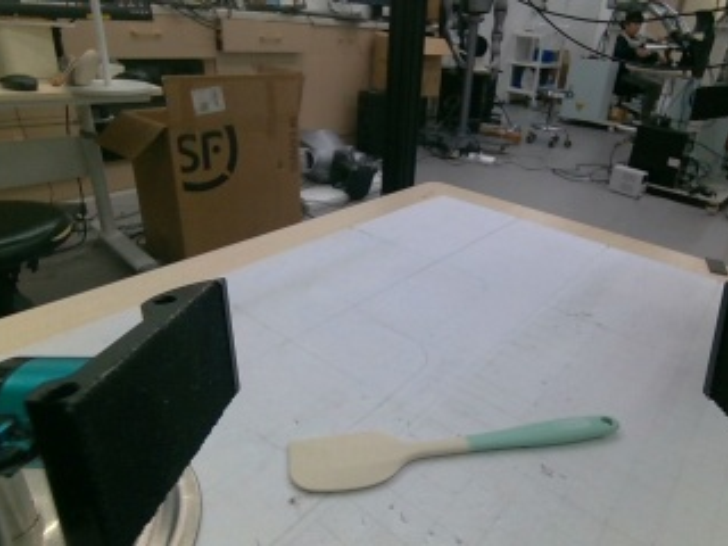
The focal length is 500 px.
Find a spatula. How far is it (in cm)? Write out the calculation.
Location: (440, 447)
Opposite edges: (287, 469), (614, 431)
Size in pixels = sqrt((614 - 287)^2 + (469 - 431)^2) = 329 px
Physical size: about 20.7 cm
Depth = focal length * physical size / size in pixels = 500 * 20.7 / 329 = 31.5 cm
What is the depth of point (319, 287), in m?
0.468
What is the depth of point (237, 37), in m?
2.649
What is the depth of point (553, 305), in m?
0.477
